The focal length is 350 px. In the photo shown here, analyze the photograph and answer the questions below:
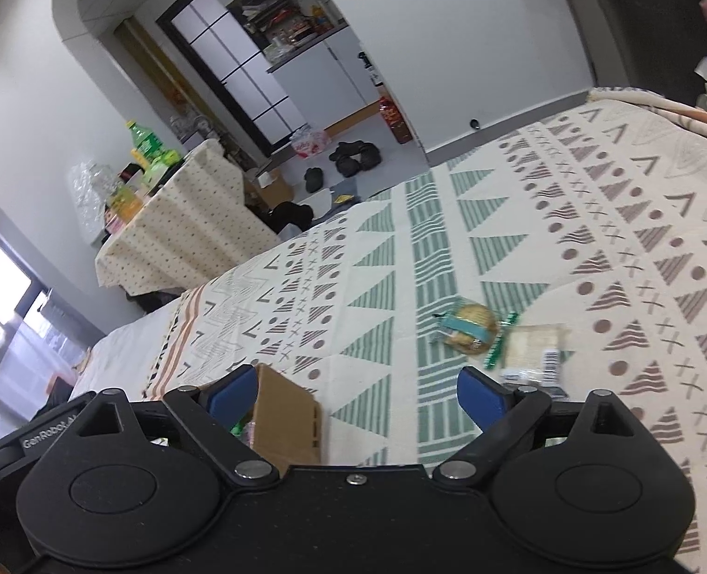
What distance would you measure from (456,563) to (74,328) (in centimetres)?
264.5

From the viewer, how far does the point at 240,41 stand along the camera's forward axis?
7.958ft

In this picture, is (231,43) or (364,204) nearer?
(364,204)

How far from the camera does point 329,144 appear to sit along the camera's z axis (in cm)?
246.7

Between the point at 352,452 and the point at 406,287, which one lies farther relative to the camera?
the point at 406,287

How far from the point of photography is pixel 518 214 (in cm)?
39.8

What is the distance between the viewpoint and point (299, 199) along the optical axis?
2092 millimetres

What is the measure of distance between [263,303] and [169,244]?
1.483 ft

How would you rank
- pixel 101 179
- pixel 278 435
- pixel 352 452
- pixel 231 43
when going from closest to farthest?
1. pixel 278 435
2. pixel 352 452
3. pixel 101 179
4. pixel 231 43

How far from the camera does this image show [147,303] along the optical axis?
1.380 m

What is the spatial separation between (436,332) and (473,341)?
0.192 feet

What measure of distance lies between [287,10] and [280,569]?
320.8 cm

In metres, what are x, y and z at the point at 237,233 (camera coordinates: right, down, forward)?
(-0.344, -0.159, 0.984)

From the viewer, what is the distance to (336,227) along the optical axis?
63.9 cm

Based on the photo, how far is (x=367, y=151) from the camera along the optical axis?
1.816 meters

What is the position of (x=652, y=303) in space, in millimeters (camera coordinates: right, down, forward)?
(272, 16, 229)

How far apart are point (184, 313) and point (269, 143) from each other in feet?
9.465

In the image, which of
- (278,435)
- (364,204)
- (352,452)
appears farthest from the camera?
(364,204)

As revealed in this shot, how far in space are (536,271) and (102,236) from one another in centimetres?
191.2

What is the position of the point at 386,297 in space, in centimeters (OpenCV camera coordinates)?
(4.2, 1.4, 44.8)

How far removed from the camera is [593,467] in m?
0.048

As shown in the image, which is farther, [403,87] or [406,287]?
[403,87]

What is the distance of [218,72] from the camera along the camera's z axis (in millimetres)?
2637
